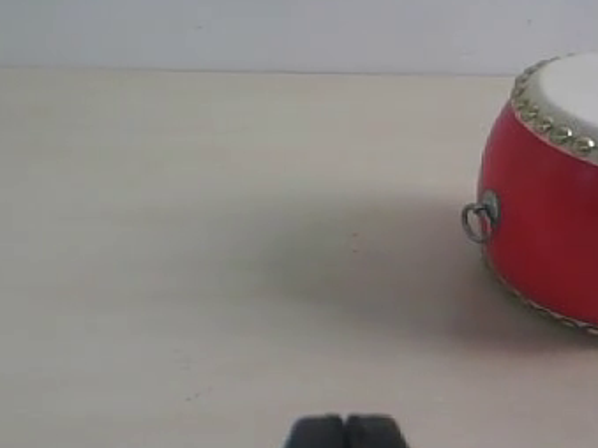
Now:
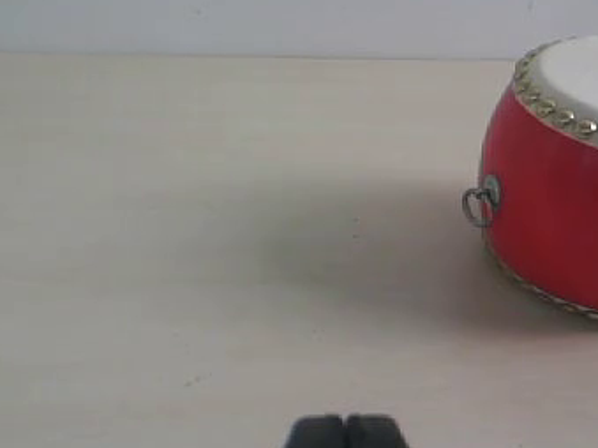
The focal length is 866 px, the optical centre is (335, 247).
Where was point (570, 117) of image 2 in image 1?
[568, 134]
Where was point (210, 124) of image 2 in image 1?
[210, 139]
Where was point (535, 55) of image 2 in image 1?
[533, 71]
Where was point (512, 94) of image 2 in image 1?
[511, 110]
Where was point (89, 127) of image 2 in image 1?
[89, 143]
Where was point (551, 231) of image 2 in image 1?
[550, 247]
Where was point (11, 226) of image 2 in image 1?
[11, 241]
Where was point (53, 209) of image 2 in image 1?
[54, 223]
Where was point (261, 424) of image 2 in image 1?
[261, 439]
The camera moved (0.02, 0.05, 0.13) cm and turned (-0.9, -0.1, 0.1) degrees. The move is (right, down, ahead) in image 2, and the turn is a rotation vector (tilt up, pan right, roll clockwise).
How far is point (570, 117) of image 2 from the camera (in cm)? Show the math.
Same point in image 1: (568, 134)
Lens distortion: small
With the camera's turn undone = (568, 134) rotated by (0.9, 0.1, -0.1) degrees = (570, 120)
Shift in y = 120 - 117 = 3 px, too small to triangulate
Estimated depth ≈ 38.4 cm
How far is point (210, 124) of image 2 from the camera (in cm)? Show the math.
Same point in image 1: (210, 139)
Lens distortion: small
With the camera's turn undone = (210, 139) rotated by (0.9, 0.1, -0.1) degrees = (211, 125)
Shift in x = 211 - 210 = 1 px, too small to triangulate
Estimated depth ≈ 57.7 cm
